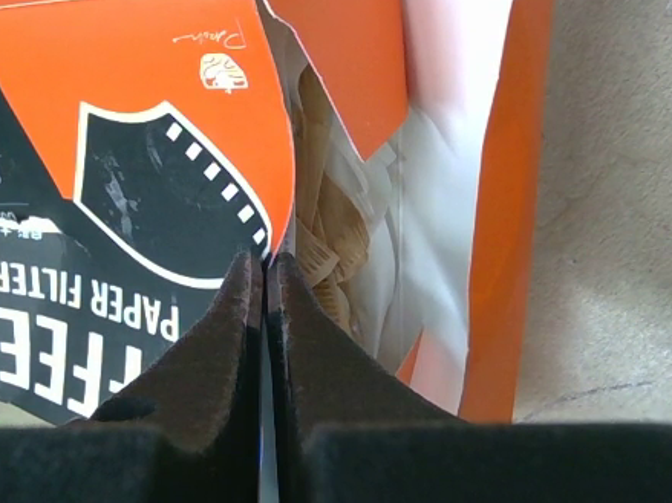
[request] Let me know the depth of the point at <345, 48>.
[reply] 12 centimetres
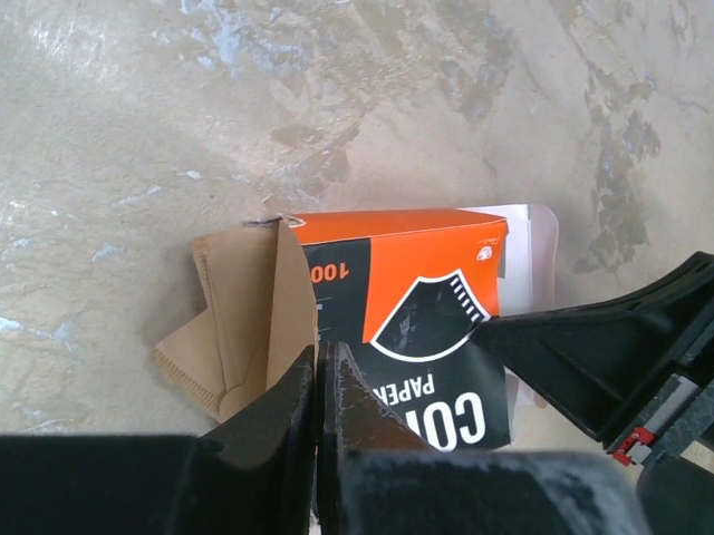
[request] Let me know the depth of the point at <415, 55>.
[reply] 29 centimetres
